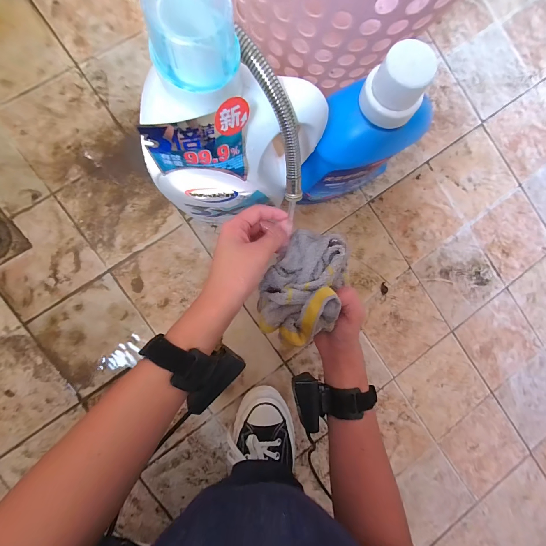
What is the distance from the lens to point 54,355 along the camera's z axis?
43.3 centimetres

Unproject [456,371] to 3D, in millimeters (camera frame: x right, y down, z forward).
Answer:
(356, 191, 533)

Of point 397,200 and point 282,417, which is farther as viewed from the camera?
point 397,200

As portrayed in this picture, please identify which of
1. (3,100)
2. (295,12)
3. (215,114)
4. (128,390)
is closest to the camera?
(215,114)

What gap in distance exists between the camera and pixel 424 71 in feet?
0.774

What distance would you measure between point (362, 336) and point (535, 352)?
0.374m

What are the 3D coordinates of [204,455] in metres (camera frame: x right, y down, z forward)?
(-0.116, 0.309, 0.464)

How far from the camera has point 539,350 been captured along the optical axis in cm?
55.8

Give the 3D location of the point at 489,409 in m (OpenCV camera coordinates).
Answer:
(0.426, 0.269, 0.539)

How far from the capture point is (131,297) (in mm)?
452

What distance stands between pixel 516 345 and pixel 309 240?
539 mm

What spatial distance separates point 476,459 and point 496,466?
0.159ft

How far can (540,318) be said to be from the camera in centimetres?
56.2

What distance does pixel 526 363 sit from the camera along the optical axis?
55.3 centimetres

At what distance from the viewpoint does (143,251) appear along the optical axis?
1.507 ft

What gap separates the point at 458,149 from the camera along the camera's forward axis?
542 mm

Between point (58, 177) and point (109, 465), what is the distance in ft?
1.446

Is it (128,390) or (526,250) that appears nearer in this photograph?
(128,390)

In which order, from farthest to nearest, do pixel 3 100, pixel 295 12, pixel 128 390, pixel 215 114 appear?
pixel 3 100
pixel 295 12
pixel 128 390
pixel 215 114

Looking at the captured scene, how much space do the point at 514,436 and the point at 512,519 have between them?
0.156 meters

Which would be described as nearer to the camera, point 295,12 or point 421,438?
point 295,12

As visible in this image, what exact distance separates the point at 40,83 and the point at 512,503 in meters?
1.132

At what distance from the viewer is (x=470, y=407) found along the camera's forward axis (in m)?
0.535
